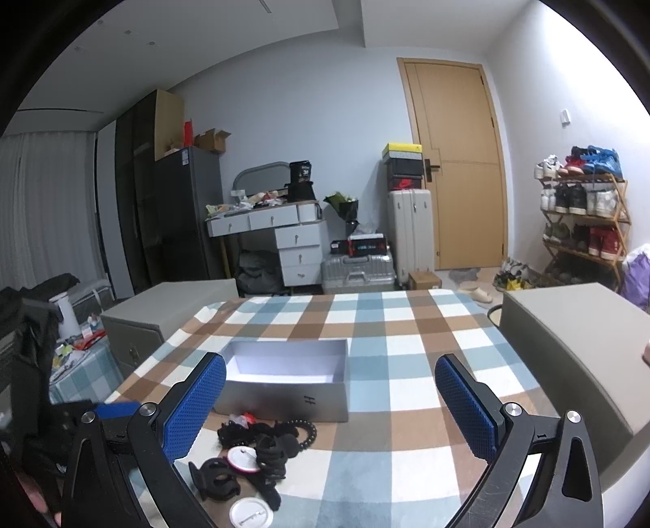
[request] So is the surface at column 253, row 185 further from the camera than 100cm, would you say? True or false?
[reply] true
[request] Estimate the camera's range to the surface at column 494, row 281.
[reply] That's 163cm.
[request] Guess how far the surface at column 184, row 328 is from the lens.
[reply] Roughly 54cm from the viewpoint.
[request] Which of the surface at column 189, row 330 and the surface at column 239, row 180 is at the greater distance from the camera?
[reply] The surface at column 239, row 180.
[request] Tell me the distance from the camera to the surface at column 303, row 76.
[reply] 178cm.
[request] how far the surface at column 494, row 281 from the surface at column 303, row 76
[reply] Looks like 249cm.
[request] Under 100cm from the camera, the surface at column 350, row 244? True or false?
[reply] false
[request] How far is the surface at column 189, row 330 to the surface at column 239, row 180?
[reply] I get 197cm.
